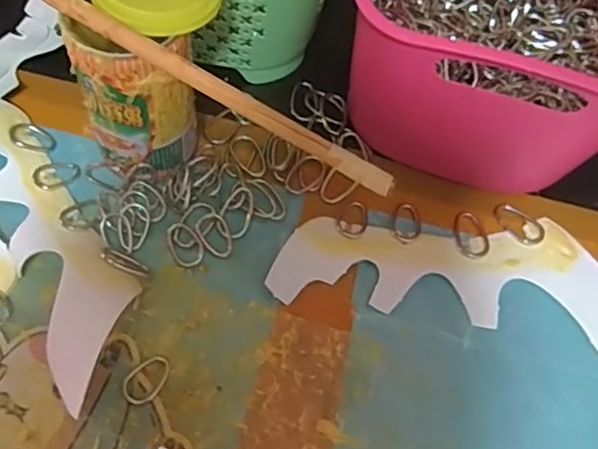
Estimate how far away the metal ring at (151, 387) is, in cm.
33.5
